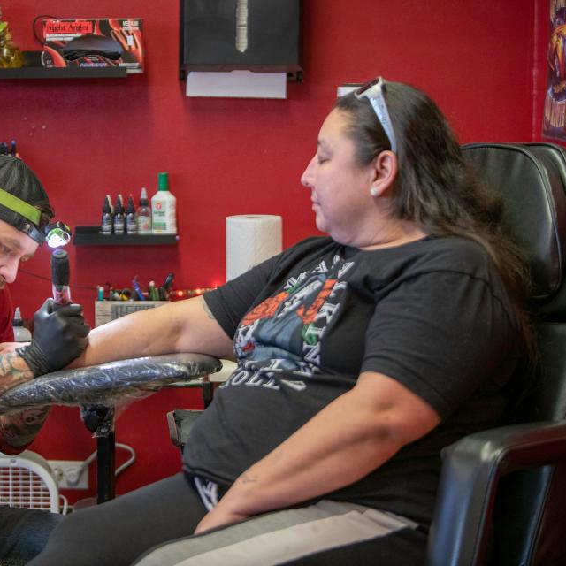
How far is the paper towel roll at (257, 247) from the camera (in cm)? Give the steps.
Edge pixels: (231, 215), (231, 279)
Real size ≈ 21.1 cm
Size in pixels = 279 - 215 = 64 px
Focal length ≈ 940 px
Depth = focal length · real size / size in pixels = 940 · 21.1 / 64 = 309.9 cm
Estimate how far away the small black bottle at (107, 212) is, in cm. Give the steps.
Edge pixels: (106, 195), (106, 235)
Real size ≈ 14.1 cm
Size in pixels = 235 - 195 = 40 px
Depth = focal length · real size / size in pixels = 940 · 14.1 / 40 = 331.4 cm
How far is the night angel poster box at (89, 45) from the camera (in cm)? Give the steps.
Edge pixels: (41, 45), (143, 47)
Real size ≈ 34.9 cm
Size in pixels = √((143 - 41)² + (47 - 45)²) = 102 px
Depth = focal length · real size / size in pixels = 940 · 34.9 / 102 = 321.6 cm
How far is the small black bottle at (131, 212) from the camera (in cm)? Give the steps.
Edge pixels: (129, 195), (132, 234)
Real size ≈ 13.6 cm
Size in pixels = √((132 - 129)² + (234 - 195)²) = 39 px
Depth = focal length · real size / size in pixels = 940 · 13.6 / 39 = 327.8 cm
